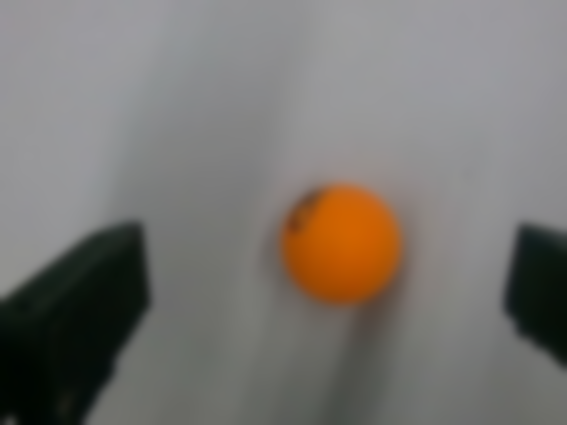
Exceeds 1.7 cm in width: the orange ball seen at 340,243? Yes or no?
Yes
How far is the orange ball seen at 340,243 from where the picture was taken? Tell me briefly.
Roughly 11.7 cm from the viewpoint.
